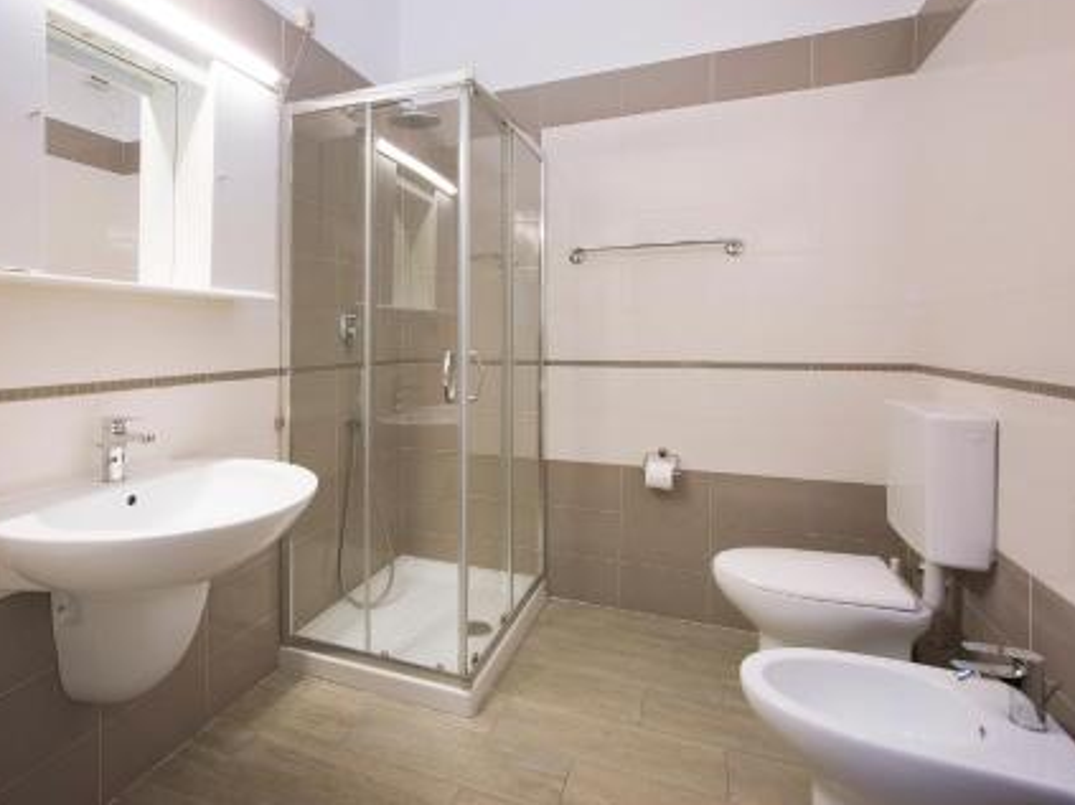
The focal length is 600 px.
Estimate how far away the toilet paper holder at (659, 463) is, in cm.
236.9
